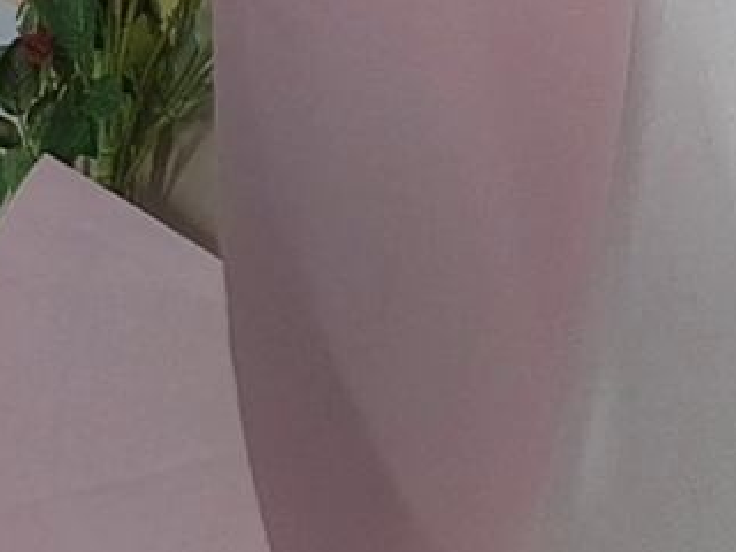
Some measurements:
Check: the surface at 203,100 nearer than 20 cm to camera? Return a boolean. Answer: false
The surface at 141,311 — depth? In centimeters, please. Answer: 29.1 cm
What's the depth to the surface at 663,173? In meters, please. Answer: 0.239 m
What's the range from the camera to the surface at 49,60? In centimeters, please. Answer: 33.9 cm
